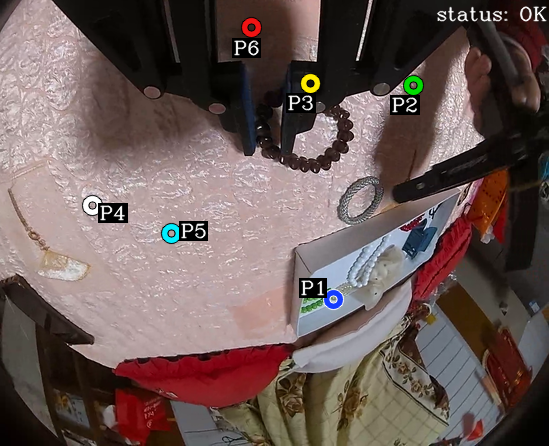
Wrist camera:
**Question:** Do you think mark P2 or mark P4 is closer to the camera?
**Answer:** mark P4

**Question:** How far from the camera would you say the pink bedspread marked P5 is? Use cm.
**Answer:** 13.9

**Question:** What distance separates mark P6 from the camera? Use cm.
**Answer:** 8.5

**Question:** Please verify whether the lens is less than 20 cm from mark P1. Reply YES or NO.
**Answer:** NO

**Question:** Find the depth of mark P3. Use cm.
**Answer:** 7.0

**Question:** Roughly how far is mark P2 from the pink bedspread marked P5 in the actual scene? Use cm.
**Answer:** 24.6

